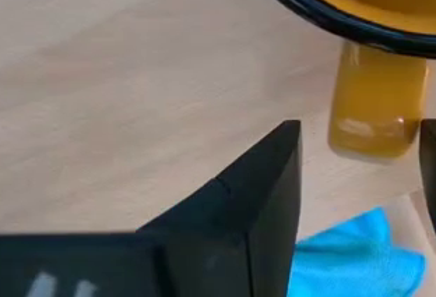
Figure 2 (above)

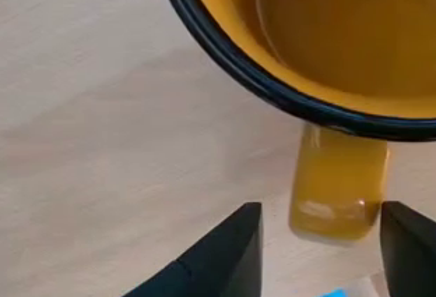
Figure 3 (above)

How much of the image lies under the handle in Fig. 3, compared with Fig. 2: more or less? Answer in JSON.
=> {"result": "less"}
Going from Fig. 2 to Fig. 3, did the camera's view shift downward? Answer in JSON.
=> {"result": "no"}
